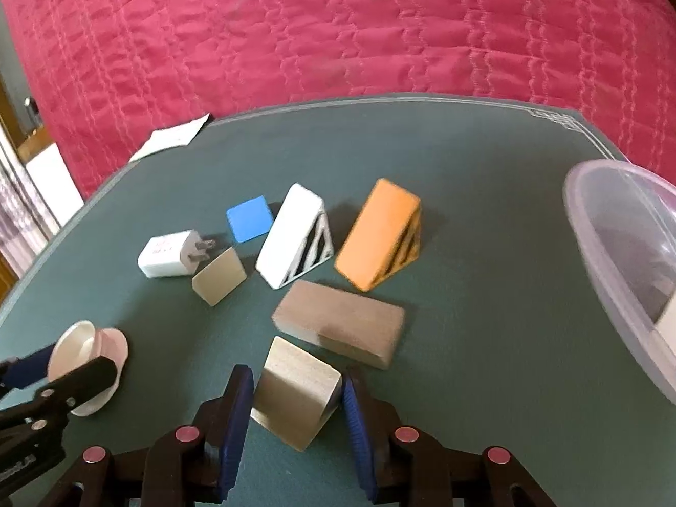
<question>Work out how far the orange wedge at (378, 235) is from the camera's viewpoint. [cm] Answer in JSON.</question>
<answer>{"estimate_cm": 16.0}</answer>
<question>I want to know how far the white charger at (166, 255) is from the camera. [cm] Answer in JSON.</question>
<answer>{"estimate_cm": 20.3}</answer>
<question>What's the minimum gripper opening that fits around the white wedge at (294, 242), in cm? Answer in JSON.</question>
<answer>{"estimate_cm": 4.0}</answer>
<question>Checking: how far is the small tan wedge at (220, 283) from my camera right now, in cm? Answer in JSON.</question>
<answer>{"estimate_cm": 18.5}</answer>
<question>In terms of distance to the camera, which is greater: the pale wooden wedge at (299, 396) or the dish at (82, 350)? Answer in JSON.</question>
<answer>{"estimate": "dish"}</answer>
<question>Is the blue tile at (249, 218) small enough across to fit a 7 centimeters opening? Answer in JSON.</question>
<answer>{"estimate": true}</answer>
